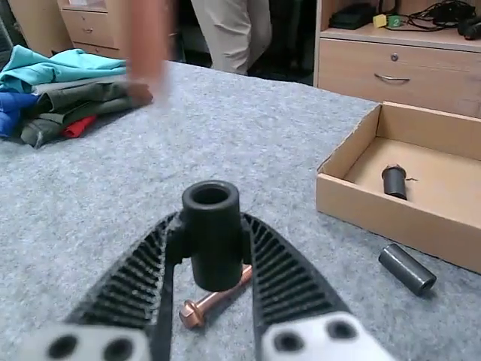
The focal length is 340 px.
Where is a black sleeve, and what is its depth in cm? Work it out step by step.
Position in the image: (211, 235)
Edge pixels: (207, 180), (216, 291)
Size in the image = sqrt((216 - 207)**2 + (291 - 180)**2) = 111 px
Actual size ~ 4.2 cm
Depth = focal length * actual size / size in the image = 340 * 4.2 / 111 = 12.9 cm
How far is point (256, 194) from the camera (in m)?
0.330
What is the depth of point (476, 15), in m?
1.127
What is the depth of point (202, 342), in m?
0.220
